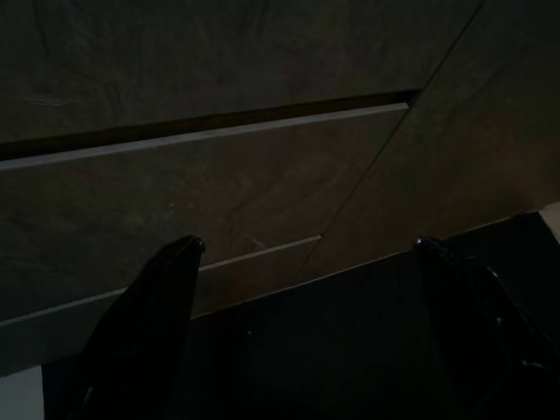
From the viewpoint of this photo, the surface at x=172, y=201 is 29.8cm away.
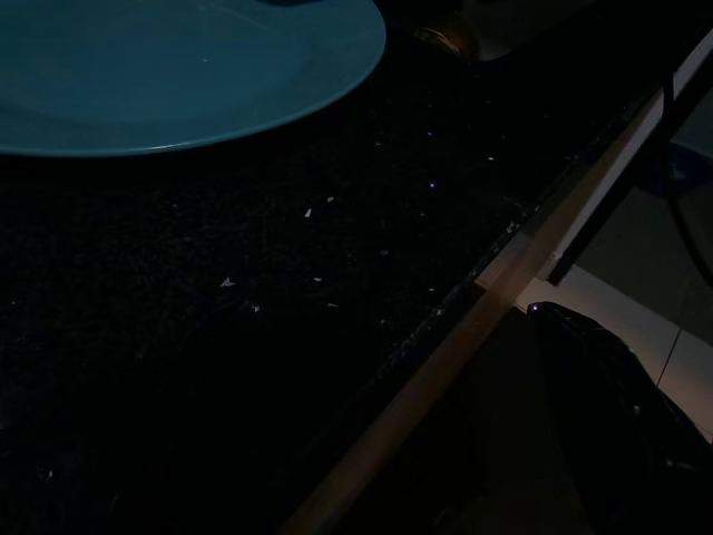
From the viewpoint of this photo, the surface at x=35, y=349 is 11.3cm away.
